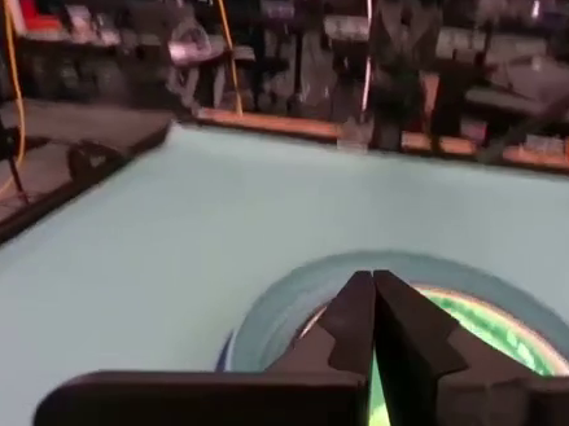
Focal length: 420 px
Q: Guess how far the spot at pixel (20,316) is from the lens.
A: It's roughly 14 inches from the lens.
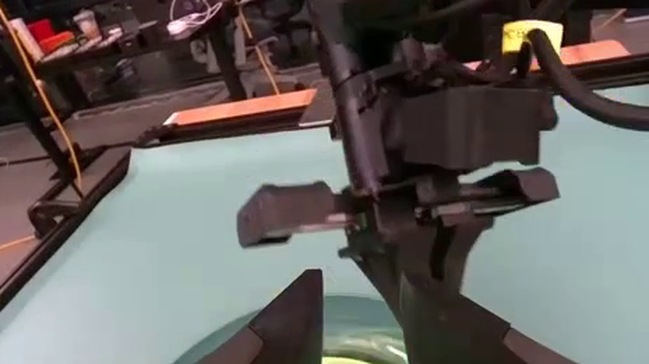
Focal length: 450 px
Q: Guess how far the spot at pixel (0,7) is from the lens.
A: It's roughly 76 inches from the lens.
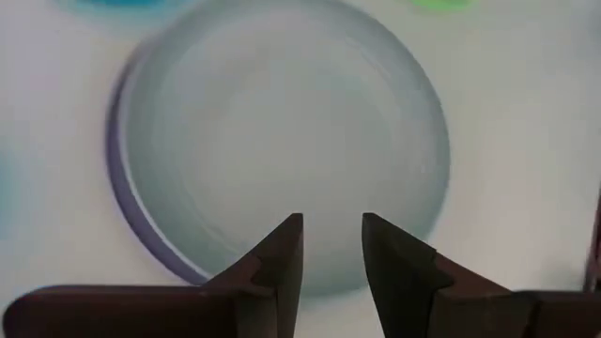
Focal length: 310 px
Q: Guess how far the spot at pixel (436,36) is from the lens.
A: It's roughly 14 inches from the lens.
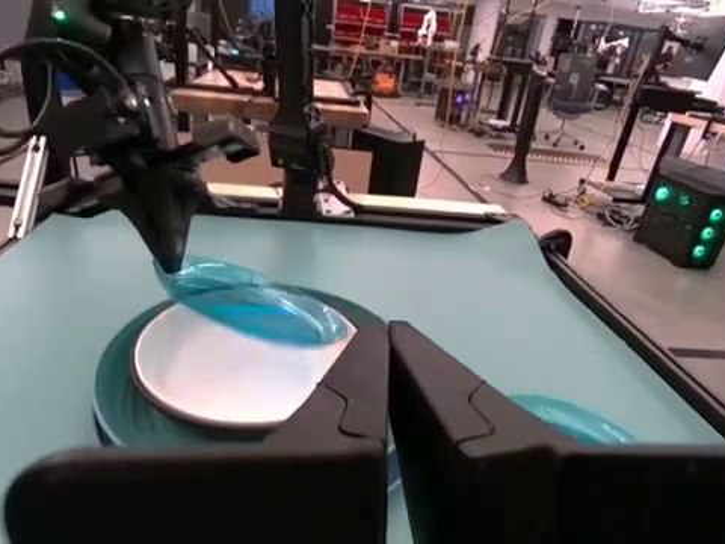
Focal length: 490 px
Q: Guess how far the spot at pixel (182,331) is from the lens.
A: It's roughly 16 inches from the lens.
